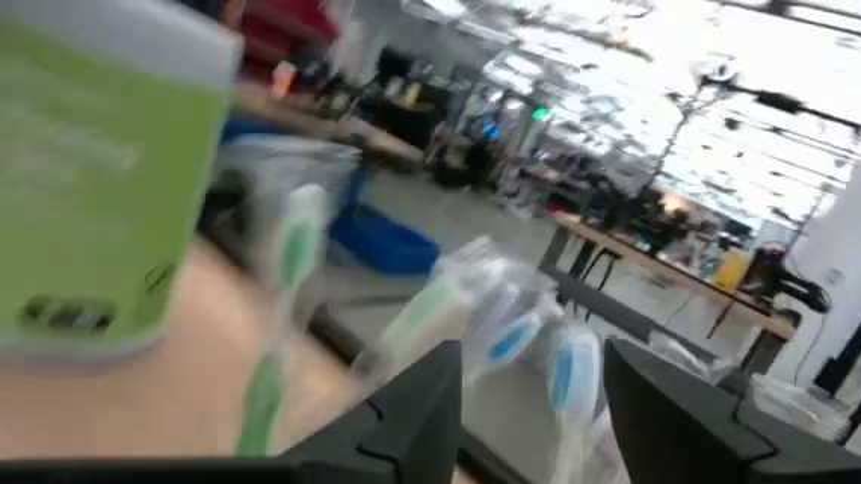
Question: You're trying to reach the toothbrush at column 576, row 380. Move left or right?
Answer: right

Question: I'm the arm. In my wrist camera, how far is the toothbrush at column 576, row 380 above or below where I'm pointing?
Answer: down 3.4 centimeters

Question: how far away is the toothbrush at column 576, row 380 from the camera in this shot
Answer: around 16.1 centimeters

